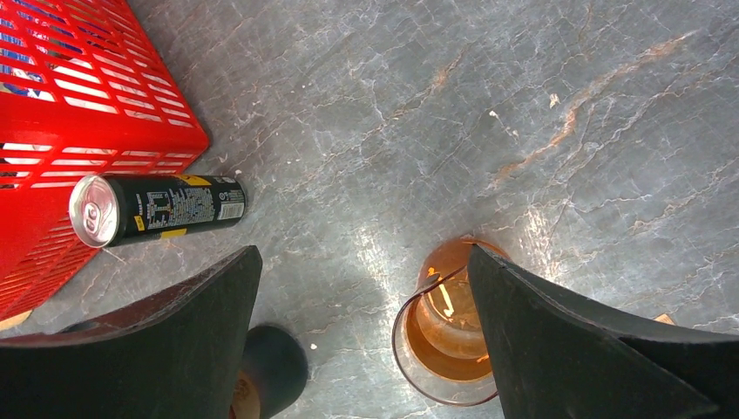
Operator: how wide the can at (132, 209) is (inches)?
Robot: 2.1 in
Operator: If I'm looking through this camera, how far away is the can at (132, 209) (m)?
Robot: 0.280 m
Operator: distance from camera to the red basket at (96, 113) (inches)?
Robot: 11.0 in
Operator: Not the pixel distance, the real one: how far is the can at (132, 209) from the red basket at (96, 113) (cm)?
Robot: 7.6 cm
